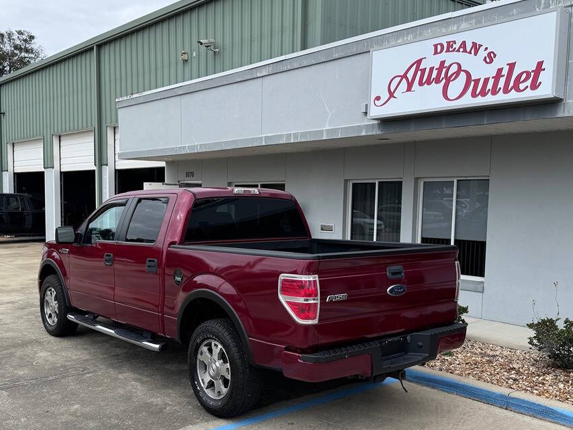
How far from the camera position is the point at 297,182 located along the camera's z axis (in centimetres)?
1208

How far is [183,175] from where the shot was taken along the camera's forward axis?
15.4m

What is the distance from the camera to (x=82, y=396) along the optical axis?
5615 millimetres

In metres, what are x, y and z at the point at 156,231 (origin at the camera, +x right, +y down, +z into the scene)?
(-1.30, 0.16, 6.10)

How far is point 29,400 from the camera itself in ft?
17.9

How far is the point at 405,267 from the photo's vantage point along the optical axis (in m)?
4.94

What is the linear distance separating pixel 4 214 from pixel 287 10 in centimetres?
1519

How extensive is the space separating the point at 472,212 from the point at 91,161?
15.0m

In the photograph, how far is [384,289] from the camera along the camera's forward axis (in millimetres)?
4769

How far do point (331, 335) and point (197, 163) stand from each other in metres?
10.9

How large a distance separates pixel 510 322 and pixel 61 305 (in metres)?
6.13

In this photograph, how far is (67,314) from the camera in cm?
762

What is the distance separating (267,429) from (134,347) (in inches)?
125

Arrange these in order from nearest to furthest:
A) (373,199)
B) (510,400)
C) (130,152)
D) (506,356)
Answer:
(510,400) < (506,356) < (373,199) < (130,152)

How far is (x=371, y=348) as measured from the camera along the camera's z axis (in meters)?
4.58

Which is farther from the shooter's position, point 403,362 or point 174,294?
point 174,294

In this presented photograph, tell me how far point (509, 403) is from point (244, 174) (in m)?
8.65

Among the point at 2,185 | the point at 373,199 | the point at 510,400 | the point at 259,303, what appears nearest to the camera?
the point at 259,303

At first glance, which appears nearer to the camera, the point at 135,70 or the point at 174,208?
the point at 174,208

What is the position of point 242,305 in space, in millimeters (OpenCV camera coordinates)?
(-347, 704, 4791)

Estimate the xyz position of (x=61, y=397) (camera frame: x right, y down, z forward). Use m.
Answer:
(-2.09, 1.69, 5.57)

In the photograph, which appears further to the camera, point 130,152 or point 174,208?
point 130,152

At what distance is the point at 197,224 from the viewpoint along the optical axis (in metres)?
5.98
